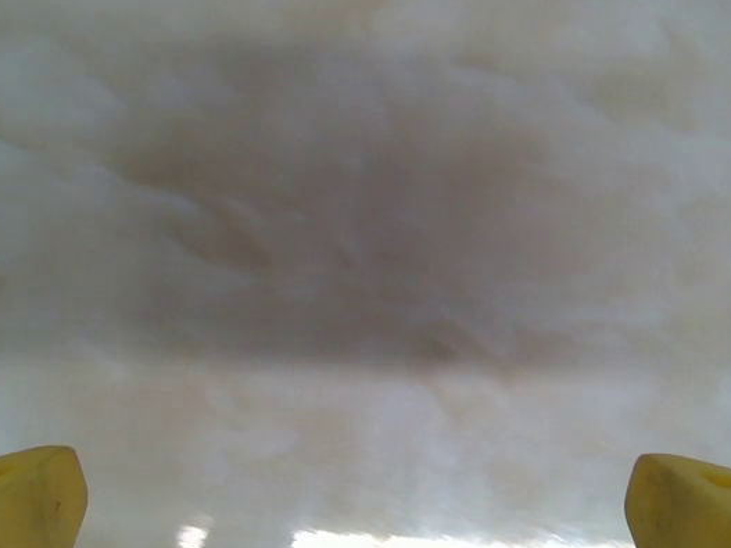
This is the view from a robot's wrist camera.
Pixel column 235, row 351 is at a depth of 0.147 metres.
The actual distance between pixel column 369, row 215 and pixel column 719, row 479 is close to 0.096 metres.
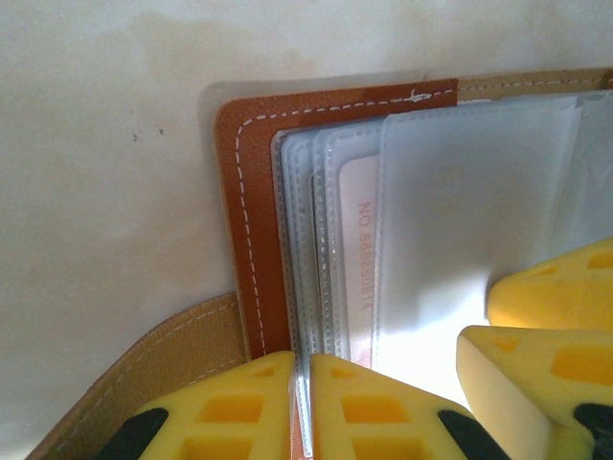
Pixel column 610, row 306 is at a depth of 0.086 metres.
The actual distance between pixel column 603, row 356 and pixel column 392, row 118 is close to 0.059 metres.
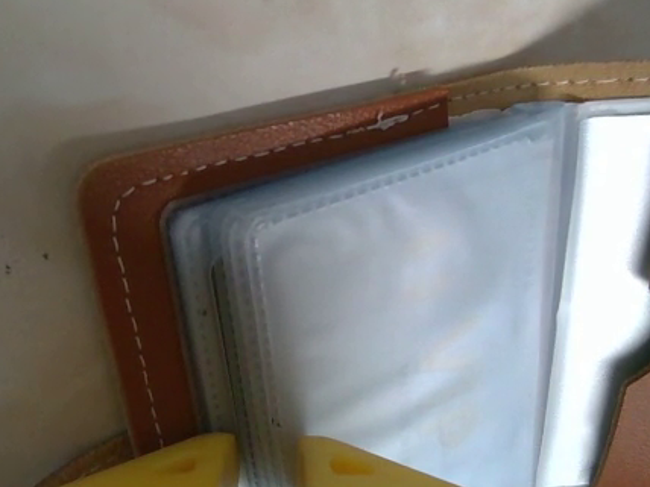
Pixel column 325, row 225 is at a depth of 0.079 metres.
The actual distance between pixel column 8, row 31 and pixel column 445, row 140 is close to 0.059 metres.
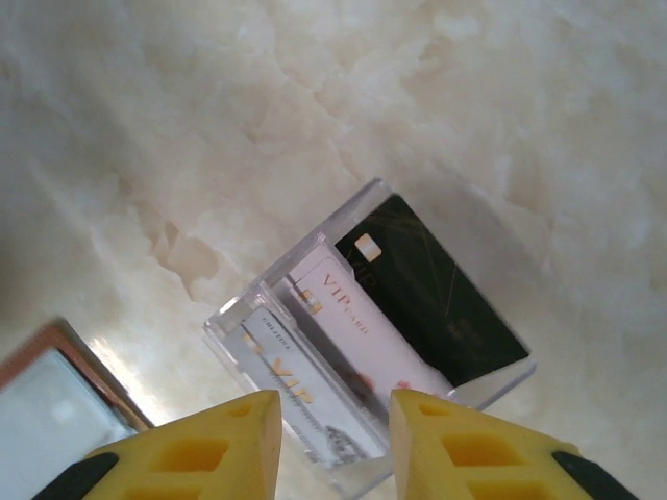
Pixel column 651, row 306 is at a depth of 0.232 metres.
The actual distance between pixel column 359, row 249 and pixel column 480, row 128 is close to 0.116 metres.
